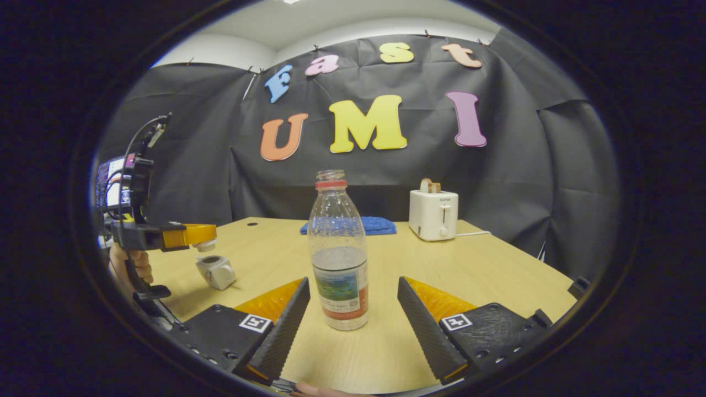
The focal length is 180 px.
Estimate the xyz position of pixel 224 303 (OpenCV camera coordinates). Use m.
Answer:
(-0.222, 0.193, 0.187)

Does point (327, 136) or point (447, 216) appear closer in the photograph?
point (447, 216)

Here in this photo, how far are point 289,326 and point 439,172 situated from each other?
2.409 ft

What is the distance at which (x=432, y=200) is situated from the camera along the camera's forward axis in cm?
48.0

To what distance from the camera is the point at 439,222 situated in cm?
48.1

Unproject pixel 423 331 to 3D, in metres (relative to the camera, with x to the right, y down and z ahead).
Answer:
(0.039, 0.085, 0.071)

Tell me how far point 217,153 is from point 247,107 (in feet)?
1.588

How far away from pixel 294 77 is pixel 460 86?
105.3cm

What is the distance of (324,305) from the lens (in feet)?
0.563

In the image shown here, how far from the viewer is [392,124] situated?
0.698 m

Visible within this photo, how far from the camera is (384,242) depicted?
0.525 m

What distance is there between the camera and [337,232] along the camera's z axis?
0.517ft

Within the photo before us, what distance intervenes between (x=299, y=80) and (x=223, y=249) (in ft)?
3.890

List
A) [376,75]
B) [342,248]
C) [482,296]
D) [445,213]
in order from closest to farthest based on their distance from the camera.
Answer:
[342,248] → [482,296] → [445,213] → [376,75]

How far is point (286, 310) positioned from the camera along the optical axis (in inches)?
3.40

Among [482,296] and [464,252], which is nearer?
[482,296]

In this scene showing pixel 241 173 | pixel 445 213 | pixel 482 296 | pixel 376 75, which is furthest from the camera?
pixel 241 173

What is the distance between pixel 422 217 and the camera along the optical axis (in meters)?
0.513

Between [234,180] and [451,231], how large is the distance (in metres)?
1.286

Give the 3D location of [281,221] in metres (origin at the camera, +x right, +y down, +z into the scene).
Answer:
(-0.368, 0.105, 0.809)

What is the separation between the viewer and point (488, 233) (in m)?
0.495

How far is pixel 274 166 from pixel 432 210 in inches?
33.17

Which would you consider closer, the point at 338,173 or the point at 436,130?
the point at 338,173
